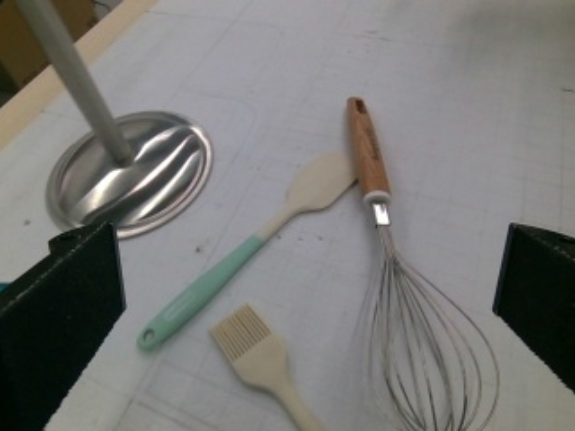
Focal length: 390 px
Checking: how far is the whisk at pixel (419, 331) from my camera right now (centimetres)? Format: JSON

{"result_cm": 23.9}

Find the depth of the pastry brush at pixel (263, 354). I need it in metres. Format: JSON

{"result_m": 0.232}

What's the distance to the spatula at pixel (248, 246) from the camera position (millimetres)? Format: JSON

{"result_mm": 277}

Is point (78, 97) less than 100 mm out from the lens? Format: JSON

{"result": false}

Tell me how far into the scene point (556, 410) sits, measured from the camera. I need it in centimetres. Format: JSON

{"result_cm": 21.0}

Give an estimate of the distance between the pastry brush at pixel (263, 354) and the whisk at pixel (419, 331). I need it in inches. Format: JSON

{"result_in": 3.7}

